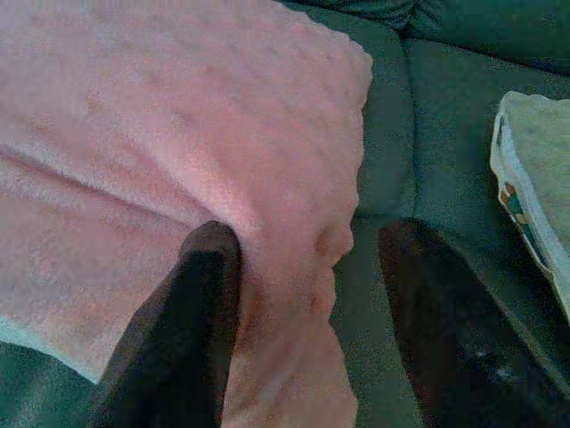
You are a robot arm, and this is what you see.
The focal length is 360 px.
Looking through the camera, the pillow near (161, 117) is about 4.6 inches away.
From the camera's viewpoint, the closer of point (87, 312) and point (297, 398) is point (87, 312).
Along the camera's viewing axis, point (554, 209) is 7.8 inches out.
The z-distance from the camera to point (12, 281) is 3.6 inches.
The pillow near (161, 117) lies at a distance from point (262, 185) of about 1.6 inches.
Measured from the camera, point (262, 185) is 4.3 inches away.
